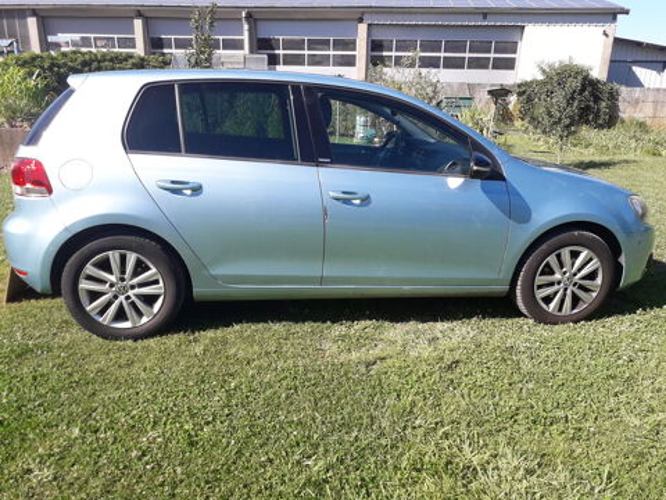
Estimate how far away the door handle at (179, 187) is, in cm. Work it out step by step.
Endpoints: (156, 185), (202, 187)
True size ≈ 23.7 cm
Apparent size = √((202 - 156)² + (187 - 185)²) = 46 px
Focal length ≈ 520 px
Distance from the camera = focal length · true size / apparent size = 520 · 23.7 / 46 = 267.9 cm
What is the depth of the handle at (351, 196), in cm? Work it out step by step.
Endpoints: (328, 195), (369, 197)
True size ≈ 21.6 cm
Apparent size = √((369 - 328)² + (197 - 195)²) = 41 px
Distance from the camera = focal length · true size / apparent size = 520 · 21.6 / 41 = 274.0 cm
